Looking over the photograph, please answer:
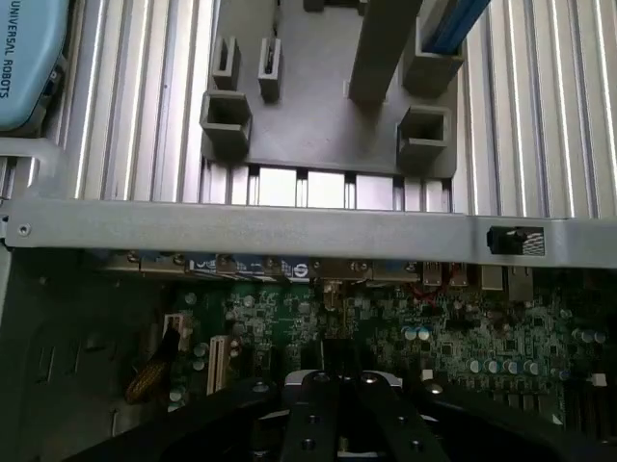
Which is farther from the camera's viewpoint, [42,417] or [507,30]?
[507,30]

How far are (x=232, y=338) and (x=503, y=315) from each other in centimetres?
19.4

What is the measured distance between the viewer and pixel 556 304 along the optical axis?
27.3 centimetres

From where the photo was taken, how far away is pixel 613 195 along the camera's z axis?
30.9cm

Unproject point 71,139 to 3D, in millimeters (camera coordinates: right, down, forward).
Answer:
(-194, -79, 309)

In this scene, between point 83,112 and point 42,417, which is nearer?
point 42,417

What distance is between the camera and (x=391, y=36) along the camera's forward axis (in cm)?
23.3

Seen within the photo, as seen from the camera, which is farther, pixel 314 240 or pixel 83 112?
pixel 83 112

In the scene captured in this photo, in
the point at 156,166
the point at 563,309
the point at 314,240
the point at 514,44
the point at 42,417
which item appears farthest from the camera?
the point at 514,44

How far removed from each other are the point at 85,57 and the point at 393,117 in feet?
0.885

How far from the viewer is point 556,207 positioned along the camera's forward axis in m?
0.308

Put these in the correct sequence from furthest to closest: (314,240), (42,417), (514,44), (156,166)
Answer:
(514,44) → (156,166) → (42,417) → (314,240)

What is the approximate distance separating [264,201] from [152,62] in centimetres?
15.9

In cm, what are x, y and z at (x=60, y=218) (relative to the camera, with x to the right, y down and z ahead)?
(-8.3, -0.6, 12.6)

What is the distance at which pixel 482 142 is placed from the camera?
12.52 inches

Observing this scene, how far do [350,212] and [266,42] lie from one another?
0.223m

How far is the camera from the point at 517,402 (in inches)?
10.11

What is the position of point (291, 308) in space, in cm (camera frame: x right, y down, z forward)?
(-1.2, 5.2, 27.2)

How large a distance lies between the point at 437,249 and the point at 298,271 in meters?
0.063

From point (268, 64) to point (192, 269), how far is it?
194mm

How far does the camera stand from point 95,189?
301 mm

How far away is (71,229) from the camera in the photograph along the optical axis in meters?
0.125

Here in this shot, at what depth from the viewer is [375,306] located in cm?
27.2
